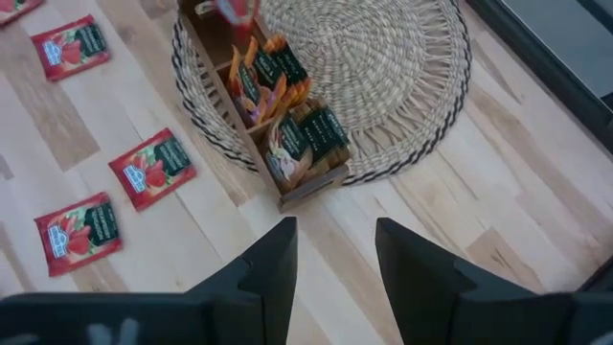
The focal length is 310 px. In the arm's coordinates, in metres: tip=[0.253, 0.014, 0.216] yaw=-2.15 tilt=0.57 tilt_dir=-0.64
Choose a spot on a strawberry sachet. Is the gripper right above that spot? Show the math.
Strawberry sachet: pixel (71, 46)
Going straight down, the gripper lands at: (308, 237)
Offset right in the picture: about -0.286 m
Offset up in the picture: about 0.224 m
Picture right, in the arm's axes = (cos(yaw), sin(yaw)) = (cos(-2.15), sin(-2.15)) = (-0.547, -0.837)
Picture up, in the arm's axes = (-sin(yaw), cos(yaw)) = (0.837, -0.547)
Move = offset right * picture right + offset up * picture up = -0.286 * (-0.547, -0.837) + 0.224 * (0.837, -0.547) = (0.344, 0.117) m
Target = tip + move = (0.253, 0.014) + (0.344, 0.117) = (0.597, 0.131) m
Distance to move = sqrt(0.344^2 + 0.117^2) = 0.363 m
Lined up (within 0.02 m)? 0.363 >= 0.02, so no
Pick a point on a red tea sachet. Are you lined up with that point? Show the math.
Red tea sachet: pixel (154, 168)
Going straight down, the gripper lands at: (308, 237)
Offset right in the picture: about -0.171 m
Offset up in the picture: about 0.075 m
Picture right, in the arm's axes = (cos(yaw), sin(yaw)) = (cos(-2.15), sin(-2.15)) = (-0.547, -0.837)
Picture up, in the arm's axes = (-sin(yaw), cos(yaw)) = (0.837, -0.547)
Move = offset right * picture right + offset up * picture up = -0.171 * (-0.547, -0.837) + 0.075 * (0.837, -0.547) = (0.156, 0.102) m
Target = tip + move = (0.253, 0.014) + (0.156, 0.102) = (0.409, 0.116) m
Distance to move = sqrt(0.156^2 + 0.102^2) = 0.186 m
Lined up (within 0.02 m)? 0.186 >= 0.02, so no
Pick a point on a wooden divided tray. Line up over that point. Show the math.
Wooden divided tray: pixel (209, 29)
Going straight down, the gripper lands at: (308, 237)
Offset right in the picture: about -0.116 m
Offset up in the picture: about 0.235 m
Picture right, in the arm's axes = (cos(yaw), sin(yaw)) = (cos(-2.15), sin(-2.15)) = (-0.547, -0.837)
Picture up, in the arm's axes = (-sin(yaw), cos(yaw)) = (0.837, -0.547)
Move = offset right * picture right + offset up * picture up = -0.116 * (-0.547, -0.837) + 0.235 * (0.837, -0.547) = (0.260, -0.031) m
Target = tip + move = (0.253, 0.014) + (0.260, -0.031) = (0.513, -0.017) m
Distance to move = sqrt(0.260^2 + (-0.031)^2) = 0.262 m
Lined up already (within 0.02 m)? 0.262 >= 0.02, so no
